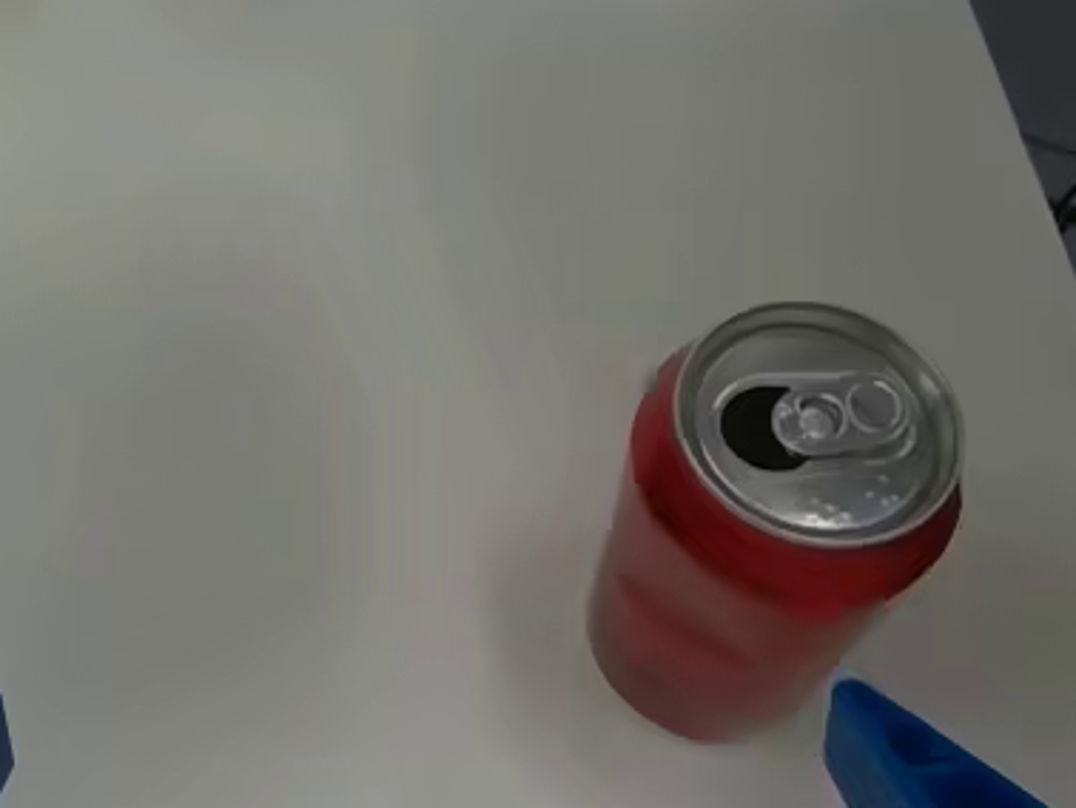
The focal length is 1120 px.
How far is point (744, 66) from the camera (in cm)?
43.9
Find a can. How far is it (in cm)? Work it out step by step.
Location: (764, 496)
Edges: (641, 402), (869, 620)
Size in the image = √((869 - 641)² + (620 - 402)²) = 315 px
Physical size ≈ 6.1 cm
Depth = focal length × physical size / size in the image = 1120 × 6.1 / 315 = 21.7 cm
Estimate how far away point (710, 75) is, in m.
0.438
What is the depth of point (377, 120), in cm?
43.1
